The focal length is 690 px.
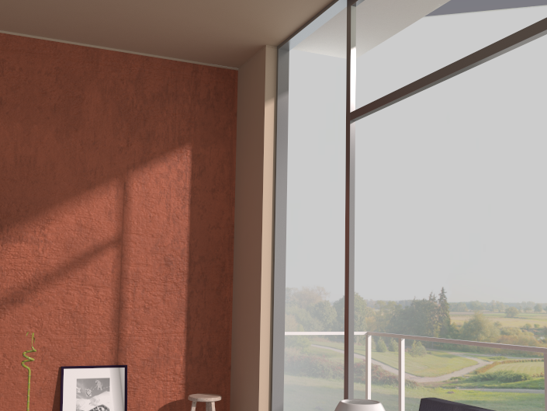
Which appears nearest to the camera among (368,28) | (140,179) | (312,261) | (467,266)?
(368,28)

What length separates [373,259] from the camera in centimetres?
2153

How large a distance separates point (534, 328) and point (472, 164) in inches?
205

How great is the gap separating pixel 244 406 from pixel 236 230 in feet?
4.38

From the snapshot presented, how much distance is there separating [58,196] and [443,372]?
58.0 feet

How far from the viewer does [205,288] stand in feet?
17.3

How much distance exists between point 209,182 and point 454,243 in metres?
16.7

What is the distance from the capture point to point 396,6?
4388 mm

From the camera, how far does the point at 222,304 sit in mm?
5301

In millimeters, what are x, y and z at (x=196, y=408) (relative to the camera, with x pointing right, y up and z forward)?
(-578, -1524, 5126)

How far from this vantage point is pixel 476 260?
20.7 metres

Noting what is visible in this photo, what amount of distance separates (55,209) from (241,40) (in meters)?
1.80

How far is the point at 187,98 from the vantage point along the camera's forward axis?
5.39 meters

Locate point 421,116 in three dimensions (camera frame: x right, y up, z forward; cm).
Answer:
(466, 280, 2174)

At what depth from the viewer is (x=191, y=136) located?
5.37 meters

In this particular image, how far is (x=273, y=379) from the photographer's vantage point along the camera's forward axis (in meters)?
4.75

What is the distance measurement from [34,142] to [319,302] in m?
17.6

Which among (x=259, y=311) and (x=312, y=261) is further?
(x=312, y=261)

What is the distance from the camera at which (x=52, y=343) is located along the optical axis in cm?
477

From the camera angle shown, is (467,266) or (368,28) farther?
(467,266)

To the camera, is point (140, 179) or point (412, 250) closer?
point (140, 179)

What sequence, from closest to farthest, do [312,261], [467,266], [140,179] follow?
[140,179]
[467,266]
[312,261]

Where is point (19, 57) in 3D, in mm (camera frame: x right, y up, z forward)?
(-1799, 1044, 4927)
